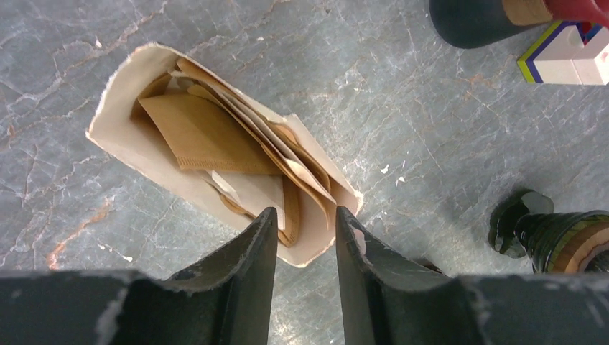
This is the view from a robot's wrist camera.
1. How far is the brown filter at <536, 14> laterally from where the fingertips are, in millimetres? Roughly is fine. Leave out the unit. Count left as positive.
-165
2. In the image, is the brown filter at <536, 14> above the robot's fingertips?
Yes.
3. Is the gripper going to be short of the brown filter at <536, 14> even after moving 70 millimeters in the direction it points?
Yes.
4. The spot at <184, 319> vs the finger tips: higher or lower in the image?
Lower.
